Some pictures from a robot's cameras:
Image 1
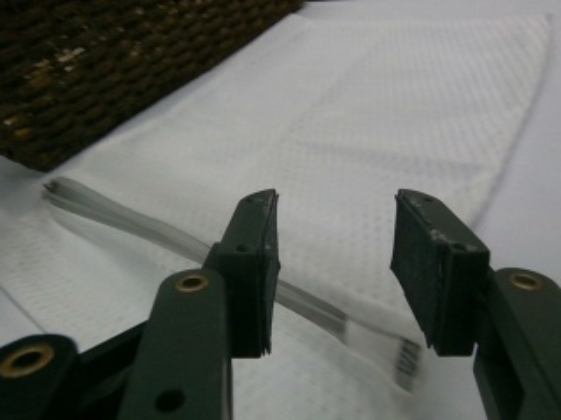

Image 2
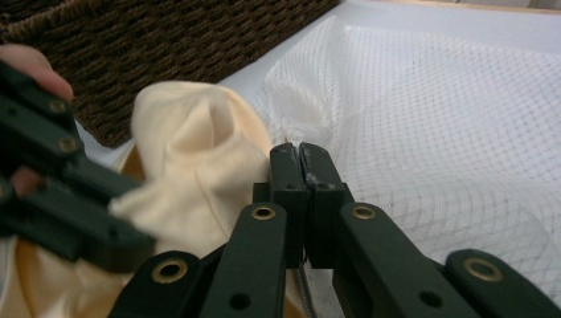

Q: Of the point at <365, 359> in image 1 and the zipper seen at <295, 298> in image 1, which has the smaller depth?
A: The point at <365, 359> in image 1
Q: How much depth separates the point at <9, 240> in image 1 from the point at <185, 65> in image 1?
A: ~108 millimetres
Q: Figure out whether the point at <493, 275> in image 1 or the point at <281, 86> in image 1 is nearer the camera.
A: The point at <493, 275> in image 1
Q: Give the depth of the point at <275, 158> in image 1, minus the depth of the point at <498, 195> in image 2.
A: 88 millimetres
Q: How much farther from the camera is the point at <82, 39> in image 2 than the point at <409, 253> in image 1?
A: 132 millimetres
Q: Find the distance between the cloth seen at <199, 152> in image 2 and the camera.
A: ~111 millimetres
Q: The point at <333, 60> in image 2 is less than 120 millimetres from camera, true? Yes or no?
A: No
